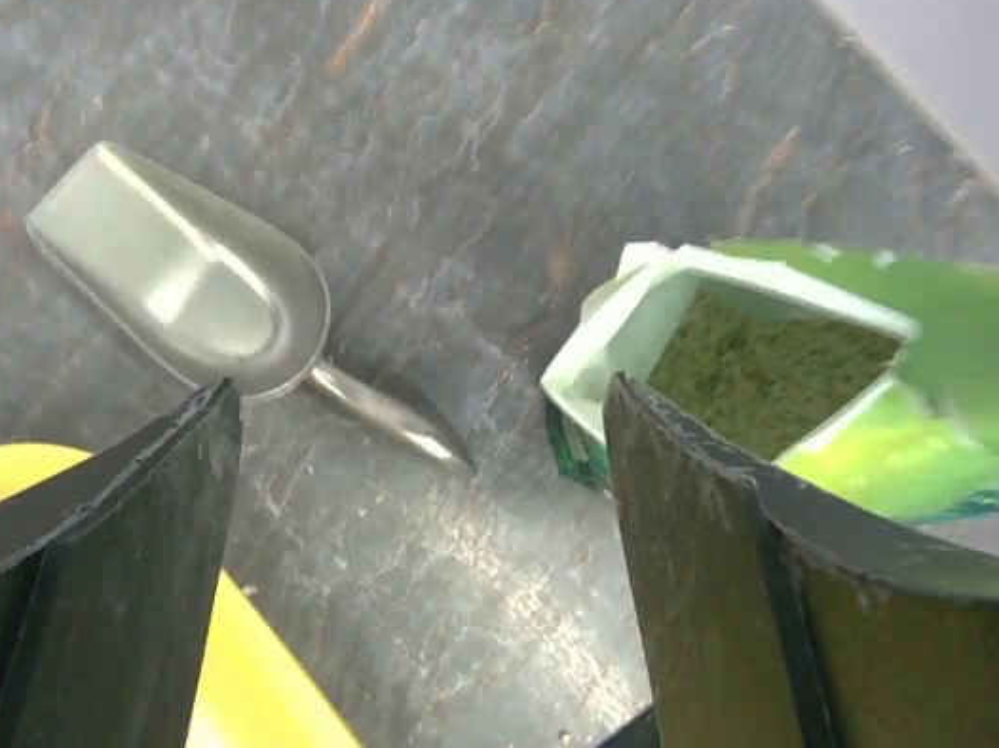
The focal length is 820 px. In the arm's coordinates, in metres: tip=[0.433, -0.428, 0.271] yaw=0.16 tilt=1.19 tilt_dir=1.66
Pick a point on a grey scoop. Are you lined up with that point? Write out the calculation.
Grey scoop: at (183, 264)
Spot straight below the gripper: (340, 493)
Error right in the image ≈ -0.082 m
Error up in the image ≈ 0.112 m
Image right, in the arm's axes = (cos(yaw), sin(yaw)) = (cos(0.16), sin(0.16)) = (0.987, 0.159)
Image up, in the arm's axes = (-sin(yaw), cos(yaw)) = (-0.159, 0.987)
Move = error right × image right + error up × image up = -0.082 × (0.987, 0.159) + 0.112 × (-0.159, 0.987) = (-0.099, 0.098) m
Target = tip + move = (0.433, -0.428) + (-0.099, 0.098) = (0.334, -0.330) m
Length of the move = √((-0.099)² + 0.098²) = 0.139 m
Lined up (within 0.02 m)? 0.139 ≥ 0.02, so no
